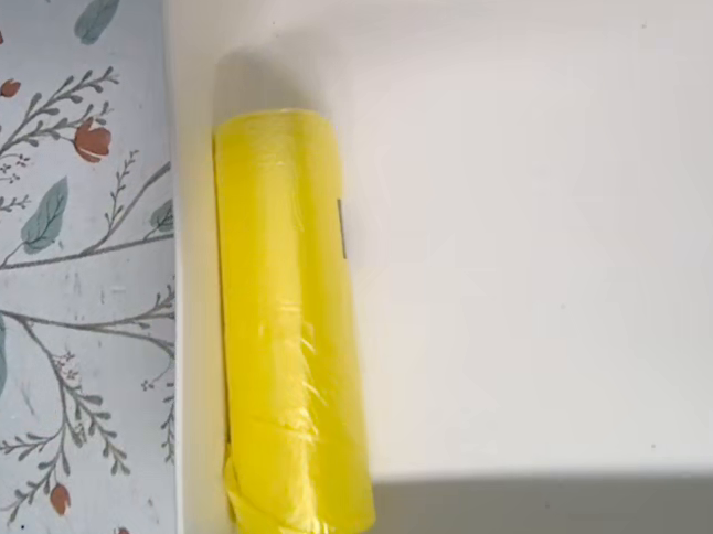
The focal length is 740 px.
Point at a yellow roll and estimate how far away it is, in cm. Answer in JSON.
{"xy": [297, 436], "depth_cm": 22.8}
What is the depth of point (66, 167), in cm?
30.1
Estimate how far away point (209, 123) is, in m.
0.25
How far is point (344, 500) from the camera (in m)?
0.23
